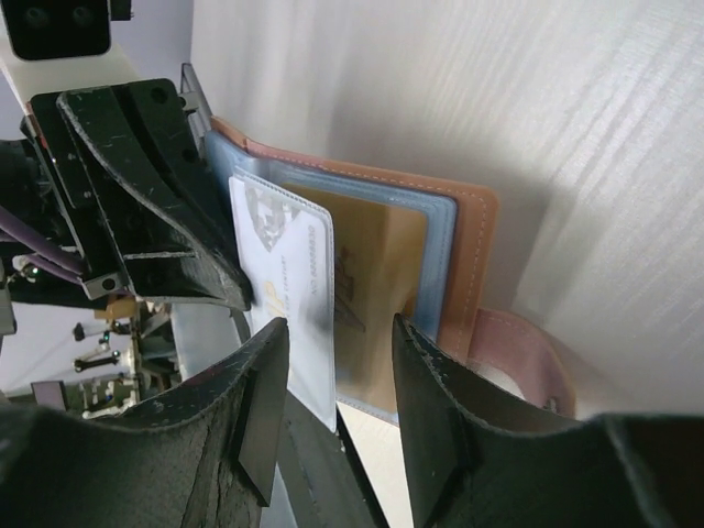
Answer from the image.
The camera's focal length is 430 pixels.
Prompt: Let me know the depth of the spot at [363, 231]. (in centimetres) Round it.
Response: 14 centimetres.

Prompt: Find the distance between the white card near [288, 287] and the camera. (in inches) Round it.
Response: 6 inches.

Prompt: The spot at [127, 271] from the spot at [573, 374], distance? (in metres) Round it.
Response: 0.20 metres.

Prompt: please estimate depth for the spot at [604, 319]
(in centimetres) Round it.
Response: 12 centimetres.

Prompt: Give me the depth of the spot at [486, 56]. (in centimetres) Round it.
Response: 15 centimetres.

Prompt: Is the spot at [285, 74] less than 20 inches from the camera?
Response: Yes.

